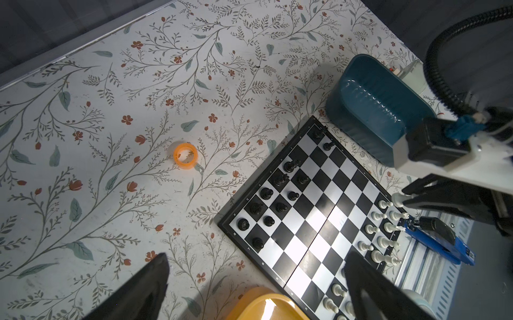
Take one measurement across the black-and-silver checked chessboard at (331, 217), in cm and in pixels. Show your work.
Physical span ≈ 28.1 cm
Opposite edges: (271, 281), (371, 176)
Span in the image = √((371 − 271)² + (281 − 176)²) = 145 px
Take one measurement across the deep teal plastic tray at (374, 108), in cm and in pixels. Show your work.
Physical span ≈ 17.2 cm
Opposite edges: (351, 137), (400, 80)
Span in the image = √((400 − 351)² + (137 − 80)²) = 75 px
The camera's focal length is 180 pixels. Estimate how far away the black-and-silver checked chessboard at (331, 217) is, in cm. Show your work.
Distance from the camera = focal length × physical span ÷ span in the image = 180 × 28.1 ÷ 145 = 34.9 cm
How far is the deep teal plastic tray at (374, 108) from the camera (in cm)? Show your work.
Distance from the camera = focal length × physical span ÷ span in the image = 180 × 17.2 ÷ 75 = 41.3 cm
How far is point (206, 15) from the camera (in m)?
0.400
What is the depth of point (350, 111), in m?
0.349
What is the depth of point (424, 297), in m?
0.362
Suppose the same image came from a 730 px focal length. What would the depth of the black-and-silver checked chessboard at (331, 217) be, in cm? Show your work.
Distance from the camera = focal length × physical span ÷ span in the image = 730 × 28.1 ÷ 145 = 141.5 cm
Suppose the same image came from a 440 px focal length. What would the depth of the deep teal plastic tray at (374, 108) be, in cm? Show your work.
Distance from the camera = focal length × physical span ÷ span in the image = 440 × 17.2 ÷ 75 = 100.9 cm
